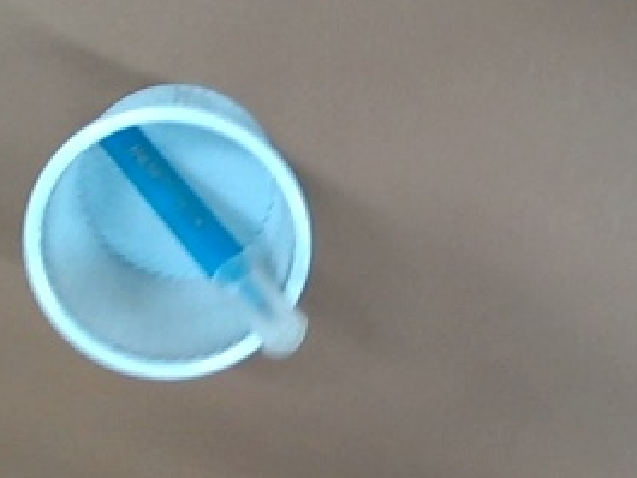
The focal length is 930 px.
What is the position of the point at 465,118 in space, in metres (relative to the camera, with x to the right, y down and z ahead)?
(0.061, -0.050, 0.391)

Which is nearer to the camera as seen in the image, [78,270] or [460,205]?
[78,270]

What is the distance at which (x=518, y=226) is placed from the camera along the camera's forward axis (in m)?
0.406

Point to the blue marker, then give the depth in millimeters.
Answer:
(171, 207), 356 millimeters

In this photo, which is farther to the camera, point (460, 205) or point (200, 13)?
point (460, 205)

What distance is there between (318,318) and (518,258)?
0.301 feet

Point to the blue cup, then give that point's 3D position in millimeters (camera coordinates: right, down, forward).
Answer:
(49, 277), at (-84, 12, 292)

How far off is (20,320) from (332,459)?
0.152m

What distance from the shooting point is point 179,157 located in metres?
0.376

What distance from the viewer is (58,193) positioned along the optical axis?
316 mm

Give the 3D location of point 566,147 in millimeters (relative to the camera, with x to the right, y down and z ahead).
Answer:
(106, -39, 400)

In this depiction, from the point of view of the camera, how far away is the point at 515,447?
0.435m

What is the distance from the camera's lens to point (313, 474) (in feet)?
1.398

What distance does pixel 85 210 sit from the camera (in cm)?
36.7

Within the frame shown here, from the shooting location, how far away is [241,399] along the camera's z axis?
412 millimetres

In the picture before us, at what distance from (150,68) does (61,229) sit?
8.4cm

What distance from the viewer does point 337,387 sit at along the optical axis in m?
0.416

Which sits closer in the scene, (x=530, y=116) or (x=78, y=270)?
(x=78, y=270)

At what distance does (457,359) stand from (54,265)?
195mm
